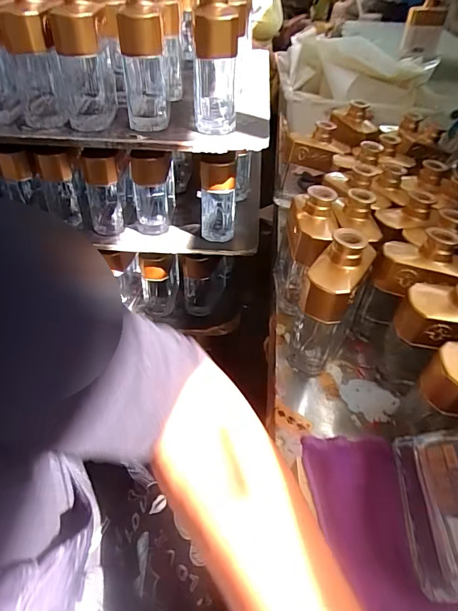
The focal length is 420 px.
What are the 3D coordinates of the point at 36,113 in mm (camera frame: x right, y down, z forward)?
(-257, -255, 537)

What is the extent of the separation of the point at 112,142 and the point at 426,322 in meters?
0.42

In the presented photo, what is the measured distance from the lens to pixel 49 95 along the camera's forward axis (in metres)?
0.55

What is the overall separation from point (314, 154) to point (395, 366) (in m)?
0.41

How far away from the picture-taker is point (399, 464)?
37.4 cm

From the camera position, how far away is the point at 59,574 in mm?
210

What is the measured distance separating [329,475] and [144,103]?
1.722 ft

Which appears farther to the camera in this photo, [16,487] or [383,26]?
[383,26]

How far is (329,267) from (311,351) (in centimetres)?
12.1

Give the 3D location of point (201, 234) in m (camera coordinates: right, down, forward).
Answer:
(-0.045, -0.118, 0.684)

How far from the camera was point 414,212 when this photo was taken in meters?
0.58

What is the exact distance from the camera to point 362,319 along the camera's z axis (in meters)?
0.58

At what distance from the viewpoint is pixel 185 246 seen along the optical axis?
0.66m

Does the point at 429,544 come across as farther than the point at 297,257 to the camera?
No

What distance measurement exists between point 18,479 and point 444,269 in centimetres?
45.6

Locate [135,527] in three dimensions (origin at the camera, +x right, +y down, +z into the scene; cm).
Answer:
(-8.8, 20.5, 40.3)

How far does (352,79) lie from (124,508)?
40.89 inches

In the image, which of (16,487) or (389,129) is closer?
(16,487)

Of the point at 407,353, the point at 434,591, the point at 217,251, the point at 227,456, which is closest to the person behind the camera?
the point at 227,456

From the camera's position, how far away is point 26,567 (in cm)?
18.8

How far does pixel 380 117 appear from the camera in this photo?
0.93 meters

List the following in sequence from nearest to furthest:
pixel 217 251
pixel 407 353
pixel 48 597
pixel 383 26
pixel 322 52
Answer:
1. pixel 48 597
2. pixel 407 353
3. pixel 217 251
4. pixel 322 52
5. pixel 383 26

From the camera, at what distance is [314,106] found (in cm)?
91.6
